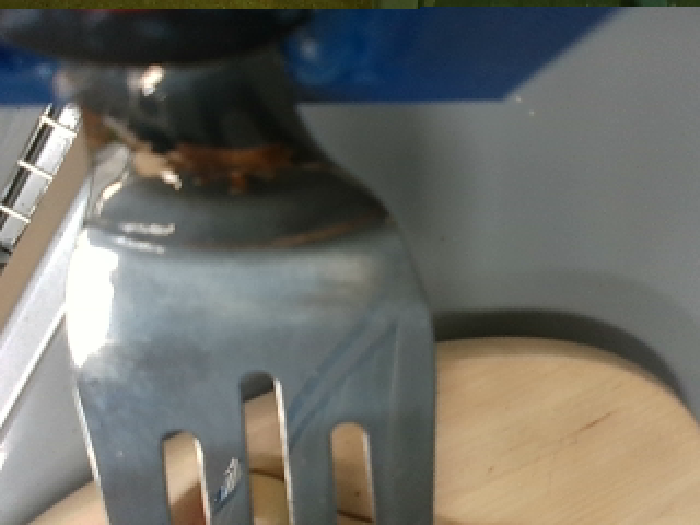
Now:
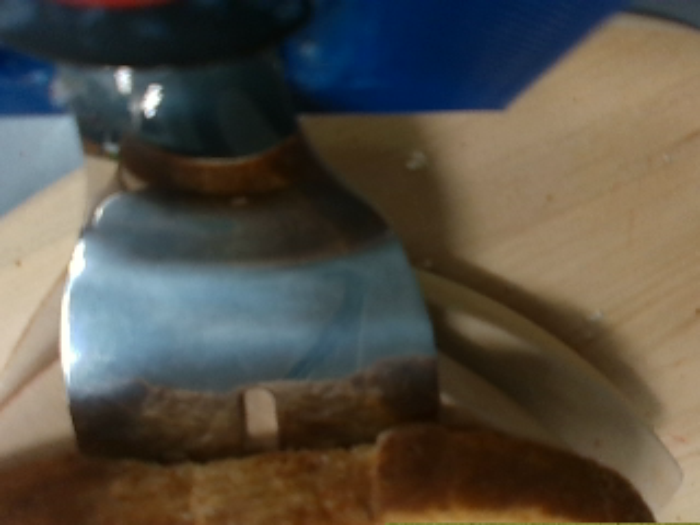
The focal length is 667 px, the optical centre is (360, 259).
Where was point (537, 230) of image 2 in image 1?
[481, 489]
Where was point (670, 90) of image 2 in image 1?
[576, 397]
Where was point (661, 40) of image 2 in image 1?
[569, 367]
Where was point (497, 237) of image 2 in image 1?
[453, 496]
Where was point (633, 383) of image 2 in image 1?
out of view
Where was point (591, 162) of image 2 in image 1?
[520, 444]
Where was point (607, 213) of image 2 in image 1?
[532, 475]
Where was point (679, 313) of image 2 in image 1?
out of view
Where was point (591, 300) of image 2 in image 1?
out of view
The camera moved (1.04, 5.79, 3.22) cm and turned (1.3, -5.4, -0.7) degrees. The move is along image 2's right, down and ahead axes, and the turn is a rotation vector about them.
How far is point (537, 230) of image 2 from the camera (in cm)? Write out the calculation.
Same point in image 1: (481, 489)
Lens distortion: small
Corrected for the turn = (481, 489) rotated by (-1.3, 5.4, 0.7) degrees = (546, 513)
Parallax in y = 513 - 230 = 283 px
Pixels from centre = 513 - 259 = 254 px
Depth = (focal length * move down - pixels from centre * move ahead) / parallax = (667 * 5.79 - 254 * 3.22) / 283 = (3861.93 - 817.88) / 283 = 3044.05 / 283 = 10.8 cm
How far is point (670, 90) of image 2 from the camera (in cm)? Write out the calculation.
Same point in image 1: (576, 397)
Lens distortion: small
Corrected for the turn = (576, 397) rotated by (-1.3, 5.4, 0.7) degrees = (647, 421)
Parallax in y = 421 - 90 = 331 px
Pixels from centre = 421 - 259 = 162 px
Depth = (focal length * move down - pixels from centre * move ahead) / parallax = (667 * 5.79 - 162 * 3.22) / 331 = (3861.93 - 521.64) / 331 = 3340.29 / 331 = 10.1 cm
